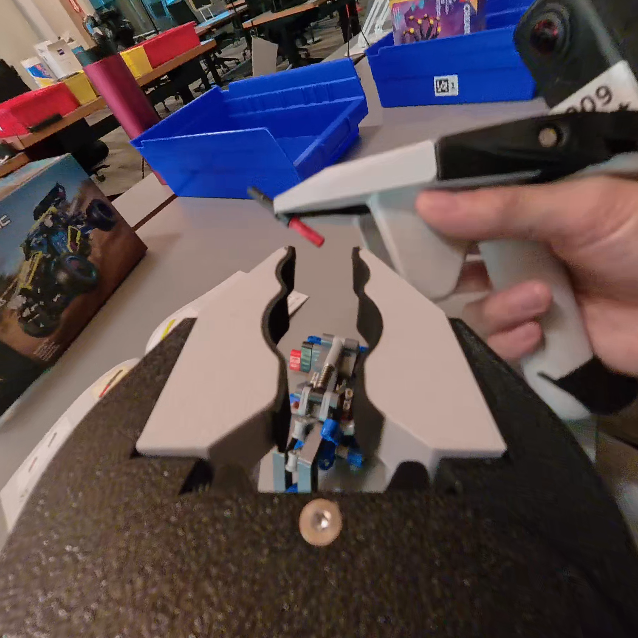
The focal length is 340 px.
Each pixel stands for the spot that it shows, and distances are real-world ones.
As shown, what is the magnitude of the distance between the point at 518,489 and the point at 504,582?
17 mm

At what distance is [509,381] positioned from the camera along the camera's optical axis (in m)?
0.079

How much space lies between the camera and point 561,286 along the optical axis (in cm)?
14.2

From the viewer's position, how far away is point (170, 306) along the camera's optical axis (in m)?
0.374

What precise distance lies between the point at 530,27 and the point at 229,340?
21.0cm

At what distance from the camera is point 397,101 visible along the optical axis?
60.6 centimetres

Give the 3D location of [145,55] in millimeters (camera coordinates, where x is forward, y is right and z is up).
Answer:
(1560, -845, 1292)

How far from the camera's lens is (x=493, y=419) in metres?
0.071

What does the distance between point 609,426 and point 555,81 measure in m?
0.256

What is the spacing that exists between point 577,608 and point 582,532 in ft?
0.044

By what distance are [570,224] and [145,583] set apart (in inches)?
5.72

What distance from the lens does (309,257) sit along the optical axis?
35.5 cm

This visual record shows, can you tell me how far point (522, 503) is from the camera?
59 millimetres

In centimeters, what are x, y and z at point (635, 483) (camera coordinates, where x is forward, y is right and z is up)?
(23.2, 20.6, -10.5)

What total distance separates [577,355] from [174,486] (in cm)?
15.8

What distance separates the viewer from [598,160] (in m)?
0.113

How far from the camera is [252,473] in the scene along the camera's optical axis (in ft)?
0.735

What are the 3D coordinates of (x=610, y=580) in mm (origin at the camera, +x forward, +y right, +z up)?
(51, 41, -36)
